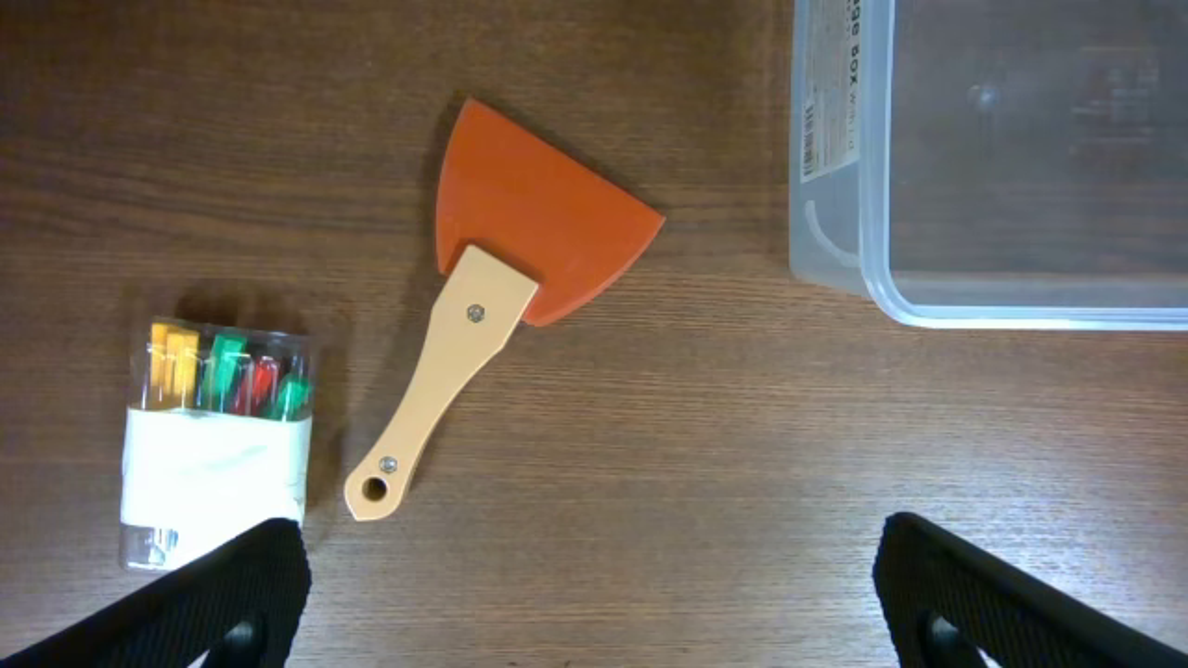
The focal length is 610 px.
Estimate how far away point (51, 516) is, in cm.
27.0
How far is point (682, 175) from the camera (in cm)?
26.5
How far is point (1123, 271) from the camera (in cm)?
27.6
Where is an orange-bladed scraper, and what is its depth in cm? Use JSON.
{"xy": [546, 232], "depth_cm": 25.7}
